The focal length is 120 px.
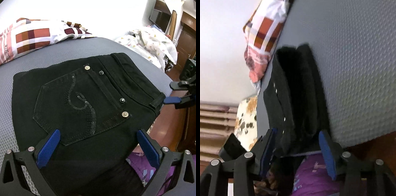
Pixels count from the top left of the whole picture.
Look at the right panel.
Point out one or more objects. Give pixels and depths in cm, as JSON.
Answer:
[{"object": "pants", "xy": [296, 90], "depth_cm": 18.9}]

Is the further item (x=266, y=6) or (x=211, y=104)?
(x=211, y=104)

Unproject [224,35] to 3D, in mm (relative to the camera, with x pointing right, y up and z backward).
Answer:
(-481, 417, -574)

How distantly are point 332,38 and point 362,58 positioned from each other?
0.242ft

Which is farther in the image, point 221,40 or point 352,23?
point 221,40

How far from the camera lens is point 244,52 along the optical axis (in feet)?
2.441

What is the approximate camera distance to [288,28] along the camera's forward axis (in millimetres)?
400

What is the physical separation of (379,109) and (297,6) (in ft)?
1.403

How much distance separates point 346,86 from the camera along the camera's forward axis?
136 millimetres

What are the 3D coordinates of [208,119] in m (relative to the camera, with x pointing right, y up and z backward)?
(-1.088, -0.244, -1.091)

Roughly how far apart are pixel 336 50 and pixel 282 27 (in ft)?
1.384

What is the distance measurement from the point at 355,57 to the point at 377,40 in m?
0.036

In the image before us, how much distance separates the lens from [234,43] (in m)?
0.658

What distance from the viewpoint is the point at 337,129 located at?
0.462 feet

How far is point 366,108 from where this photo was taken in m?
0.106

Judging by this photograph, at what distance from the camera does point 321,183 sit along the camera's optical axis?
16.5cm

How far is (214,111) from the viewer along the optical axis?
1.181m

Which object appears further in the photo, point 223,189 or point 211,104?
point 211,104
